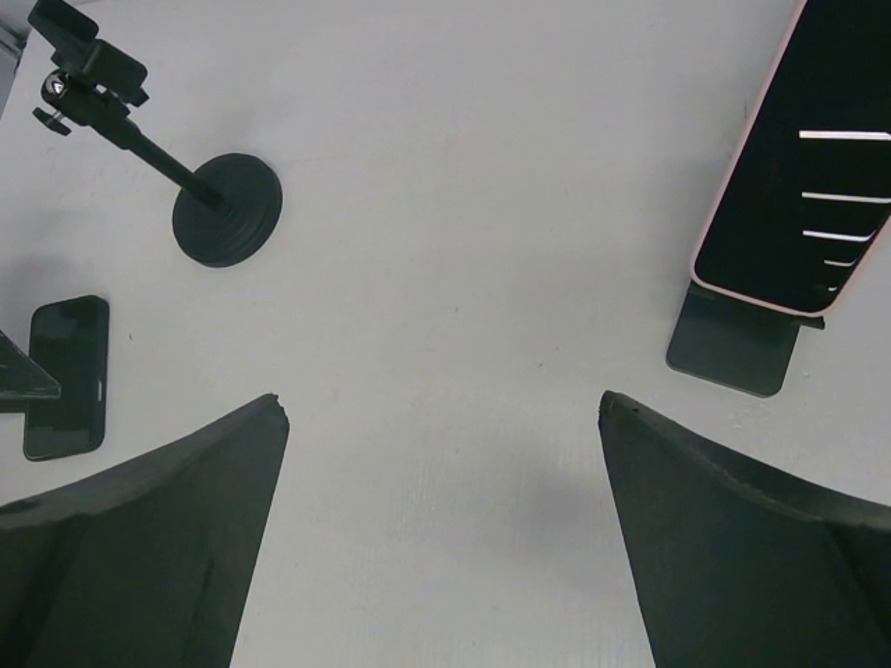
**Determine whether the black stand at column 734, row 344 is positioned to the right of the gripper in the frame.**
yep

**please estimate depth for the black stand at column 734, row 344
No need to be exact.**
approx. 35 centimetres

